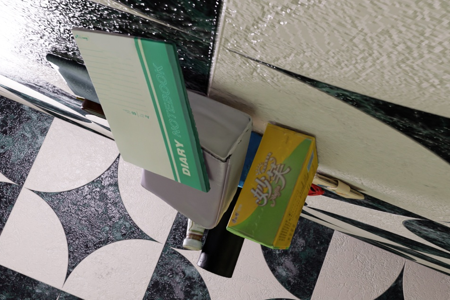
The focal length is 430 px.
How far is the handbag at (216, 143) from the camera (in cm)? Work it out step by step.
Endpoints: (232, 107), (174, 209)
True size ≈ 16.8 cm
Apparent size = √((232 - 174)² + (209 - 107)²) = 117 px
Distance from the camera = focal length × true size / apparent size = 430 × 16.8 / 117 = 61.7 cm
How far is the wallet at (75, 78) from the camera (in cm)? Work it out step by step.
Endpoints: (46, 54), (99, 102)
True size ≈ 12.5 cm
Apparent size = √((99 - 46)² + (102 - 54)²) = 72 px
Distance from the camera = focal length × true size / apparent size = 430 × 12.5 / 72 = 74.7 cm
